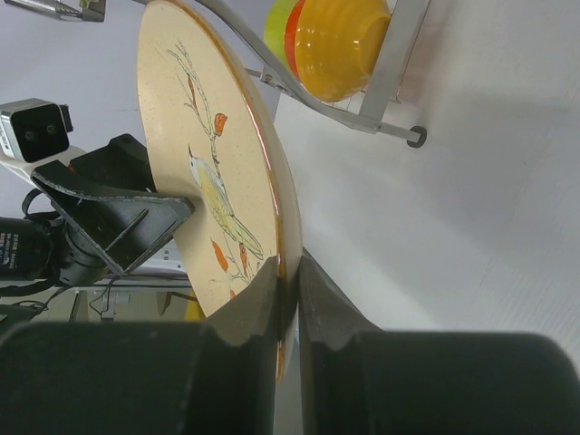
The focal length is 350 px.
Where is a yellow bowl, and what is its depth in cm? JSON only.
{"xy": [341, 33], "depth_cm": 32.0}
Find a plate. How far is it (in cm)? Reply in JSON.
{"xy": [214, 149], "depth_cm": 19.4}
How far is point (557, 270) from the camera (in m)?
0.249
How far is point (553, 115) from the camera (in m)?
0.262
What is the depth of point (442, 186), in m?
0.350
